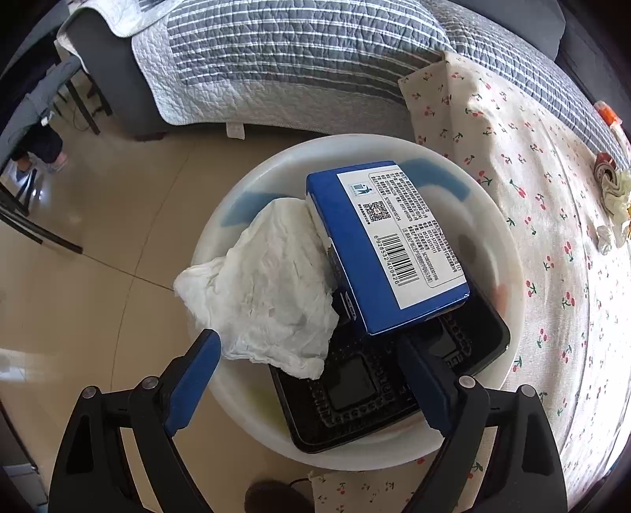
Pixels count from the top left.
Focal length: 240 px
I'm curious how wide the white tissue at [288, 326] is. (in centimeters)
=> About 6.4 centimeters
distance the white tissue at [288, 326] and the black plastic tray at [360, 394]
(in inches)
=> About 1.8 inches
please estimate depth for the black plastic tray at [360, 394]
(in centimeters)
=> About 9.5 centimeters
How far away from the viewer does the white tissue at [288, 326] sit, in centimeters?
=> About 10.6 centimeters
